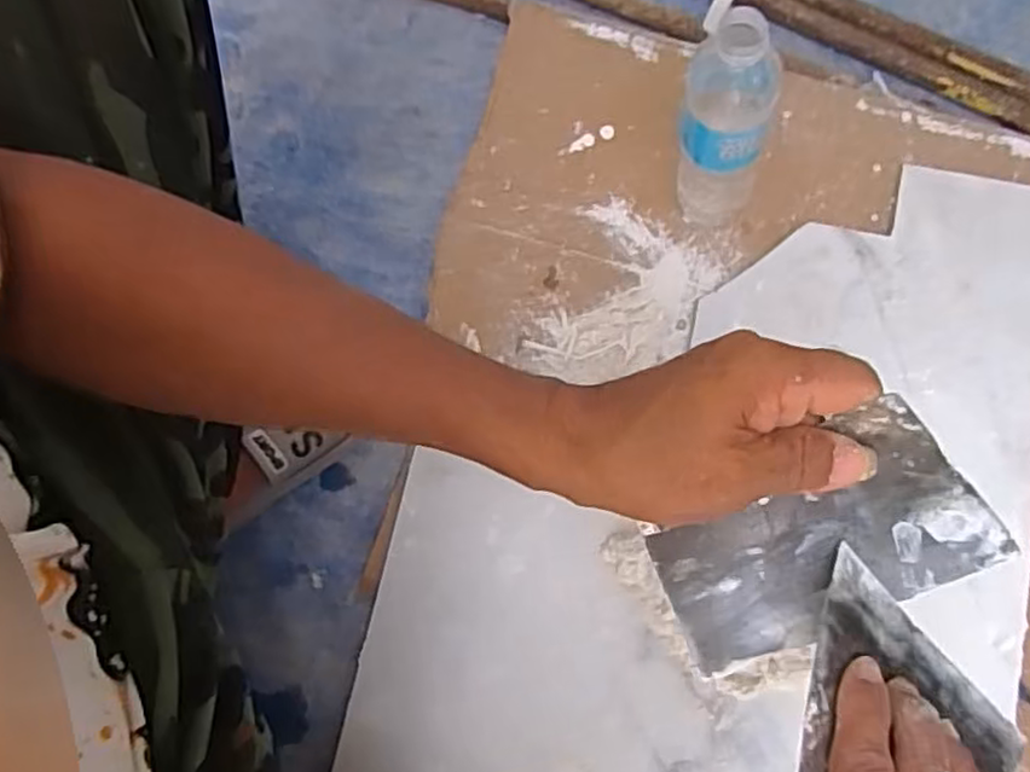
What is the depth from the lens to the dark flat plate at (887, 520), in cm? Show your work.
Opposite edges: (670, 607), (958, 472)
Physical size parallel to the image plane ≈ 13.3 cm
Apparent size = √((958 - 670)² + (607 - 472)²) = 318 px
Focal length ≈ 810 px
Distance = focal length · physical size / apparent size = 810 · 13.3 / 318 = 33.9 cm
